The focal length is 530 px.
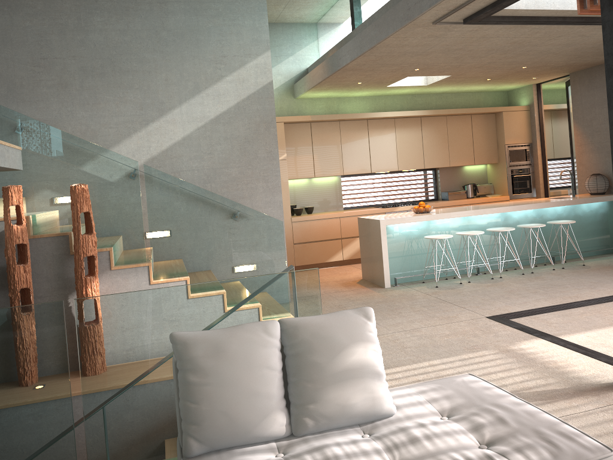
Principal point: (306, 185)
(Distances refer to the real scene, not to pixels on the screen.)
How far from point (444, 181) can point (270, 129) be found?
4.82 meters

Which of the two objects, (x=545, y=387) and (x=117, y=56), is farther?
(x=117, y=56)

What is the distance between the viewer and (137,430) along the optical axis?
9.23ft

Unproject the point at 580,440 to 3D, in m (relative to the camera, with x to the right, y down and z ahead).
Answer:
(1.06, 0.99, 2.05)

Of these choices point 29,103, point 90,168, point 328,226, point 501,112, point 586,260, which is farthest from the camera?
point 501,112

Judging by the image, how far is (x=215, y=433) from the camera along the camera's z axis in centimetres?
218

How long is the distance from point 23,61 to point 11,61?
0.11m

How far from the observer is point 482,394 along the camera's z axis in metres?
2.56

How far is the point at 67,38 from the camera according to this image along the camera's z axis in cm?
593

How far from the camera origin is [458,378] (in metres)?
2.82

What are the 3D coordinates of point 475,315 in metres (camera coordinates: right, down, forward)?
(1.70, 1.31, 5.35)

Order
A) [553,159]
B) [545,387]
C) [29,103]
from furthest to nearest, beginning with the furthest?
[553,159], [29,103], [545,387]

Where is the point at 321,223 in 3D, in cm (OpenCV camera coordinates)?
(26, 63, 886)

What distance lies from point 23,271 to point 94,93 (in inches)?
95.2

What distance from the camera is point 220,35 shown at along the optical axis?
640 centimetres

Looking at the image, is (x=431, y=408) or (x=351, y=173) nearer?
(x=431, y=408)

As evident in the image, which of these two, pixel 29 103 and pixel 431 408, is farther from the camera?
pixel 29 103

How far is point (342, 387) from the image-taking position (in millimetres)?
2330

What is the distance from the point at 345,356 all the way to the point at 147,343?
3.69 feet

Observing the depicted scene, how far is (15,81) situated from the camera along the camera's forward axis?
5.78 metres

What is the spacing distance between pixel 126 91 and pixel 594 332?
17.6ft

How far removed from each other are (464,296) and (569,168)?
6.46 meters

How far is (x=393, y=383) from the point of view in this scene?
378 centimetres
